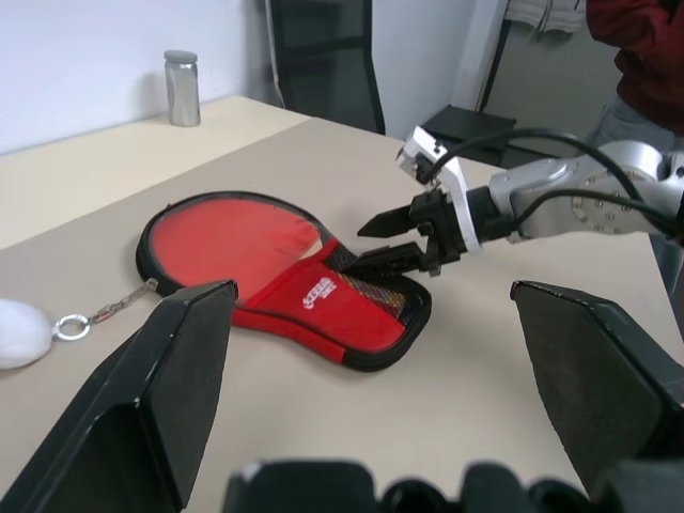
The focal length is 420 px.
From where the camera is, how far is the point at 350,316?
1.151 feet

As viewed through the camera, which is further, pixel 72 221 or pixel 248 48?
pixel 248 48

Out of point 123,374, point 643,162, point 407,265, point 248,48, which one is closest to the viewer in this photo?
point 123,374

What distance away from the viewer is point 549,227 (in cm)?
32.5

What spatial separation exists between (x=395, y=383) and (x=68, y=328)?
25.5 cm

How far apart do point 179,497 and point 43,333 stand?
11.73 inches

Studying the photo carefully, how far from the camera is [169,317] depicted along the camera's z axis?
0.07 m

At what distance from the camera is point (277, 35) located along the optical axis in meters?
0.88

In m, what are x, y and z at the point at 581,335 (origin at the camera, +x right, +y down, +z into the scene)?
(0.044, 0.014, 0.075)

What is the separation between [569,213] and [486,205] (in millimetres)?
60

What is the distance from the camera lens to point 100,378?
0.200 feet

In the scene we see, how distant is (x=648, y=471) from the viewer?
0.165ft

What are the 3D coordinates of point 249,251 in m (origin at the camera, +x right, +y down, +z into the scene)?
(-0.091, -0.008, 0.418)

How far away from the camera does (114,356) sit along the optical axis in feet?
0.21

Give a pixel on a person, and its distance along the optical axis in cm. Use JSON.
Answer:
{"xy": [641, 42], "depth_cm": 84.6}

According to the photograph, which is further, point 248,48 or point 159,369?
point 248,48

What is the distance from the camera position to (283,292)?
0.37m

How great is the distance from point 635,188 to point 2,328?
1.426ft
